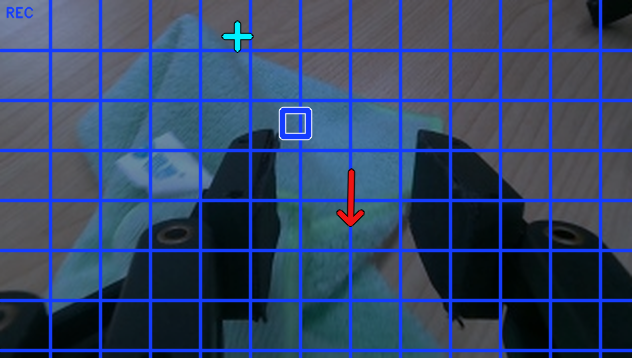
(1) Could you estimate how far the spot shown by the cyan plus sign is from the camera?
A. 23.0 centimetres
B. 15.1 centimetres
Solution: A
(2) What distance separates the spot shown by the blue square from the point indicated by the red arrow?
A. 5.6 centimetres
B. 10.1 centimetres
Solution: A
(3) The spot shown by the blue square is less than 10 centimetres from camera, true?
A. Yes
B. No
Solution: B
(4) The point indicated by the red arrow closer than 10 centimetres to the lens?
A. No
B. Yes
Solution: A
